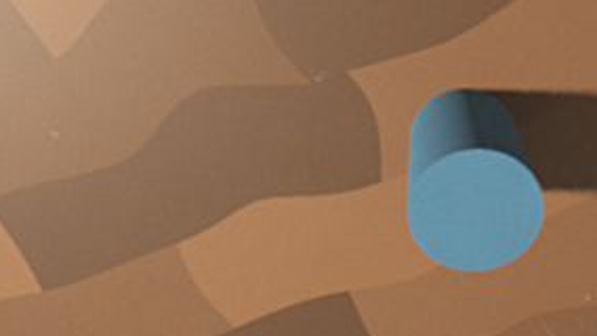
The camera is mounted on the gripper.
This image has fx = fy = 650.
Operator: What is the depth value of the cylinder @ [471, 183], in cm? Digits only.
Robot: 17.1
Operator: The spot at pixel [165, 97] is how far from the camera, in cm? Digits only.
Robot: 24.0
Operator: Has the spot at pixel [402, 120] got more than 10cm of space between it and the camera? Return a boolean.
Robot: True
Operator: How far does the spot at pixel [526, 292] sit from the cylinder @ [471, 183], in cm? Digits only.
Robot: 9.9
